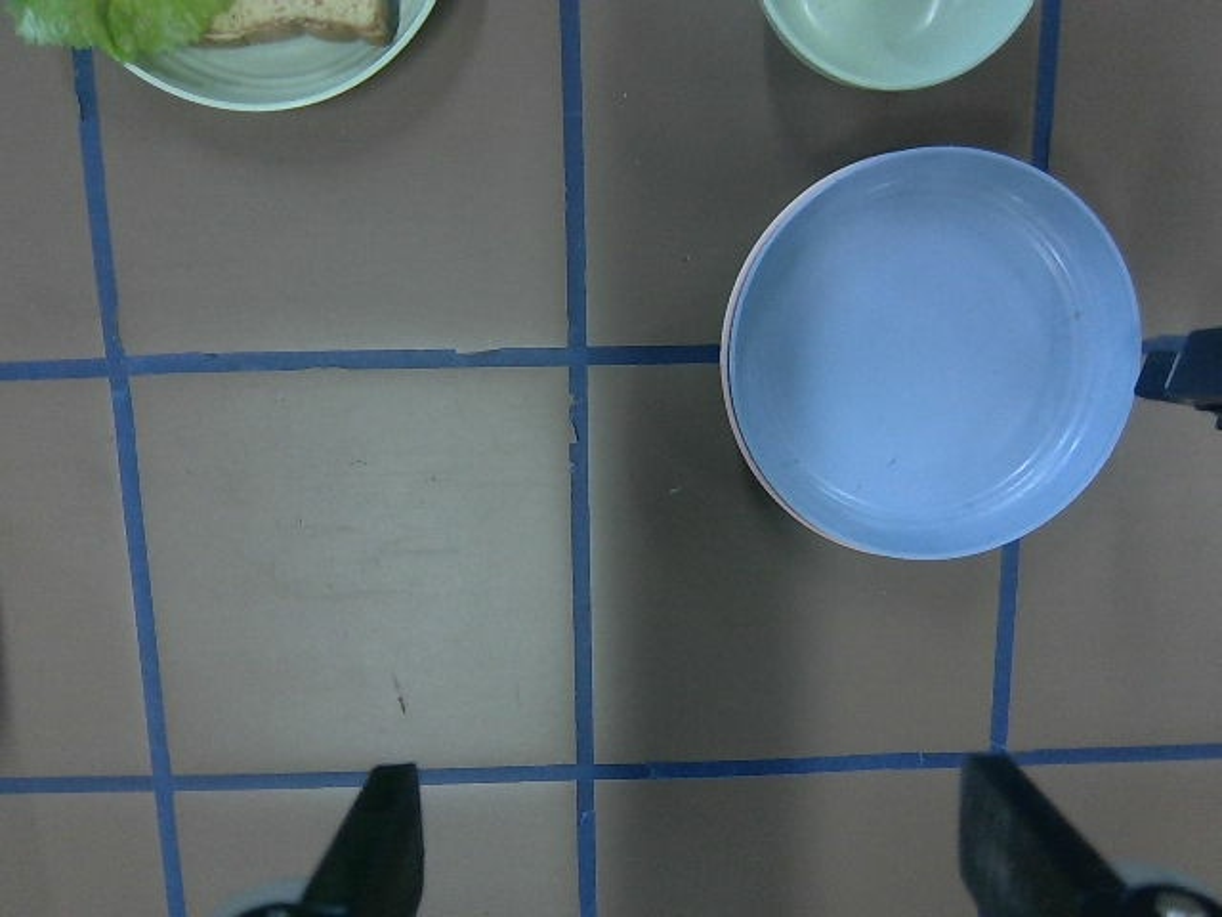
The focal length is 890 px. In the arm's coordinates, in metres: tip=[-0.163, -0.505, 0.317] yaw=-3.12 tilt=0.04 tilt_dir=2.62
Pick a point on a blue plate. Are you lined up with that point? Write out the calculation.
Blue plate: pixel (930, 339)
Where the gripper would land: (623, 487)
Offset right in the image ≈ 0.164 m
Offset up in the image ≈ 0.076 m
Image right, in the arm's axes = (cos(yaw), sin(yaw)) = (cos(-3.12), sin(-3.12)) = (-1.000, -0.022)
Image up, in the arm's axes = (-sin(yaw), cos(yaw)) = (0.022, -1.000)
Move = offset right × image right + offset up × image up = 0.164 × (-1.000, -0.022) + 0.076 × (0.022, -1.000) = (-0.162, -0.080) m
Goal = tip + move = (-0.163, -0.505) + (-0.162, -0.080) = (-0.325, -0.585) m
Distance to move = √((-0.162)² + (-0.080)²) = 0.181 m
Lined up (within 0.02 m)? 0.181 ≥ 0.02, so no
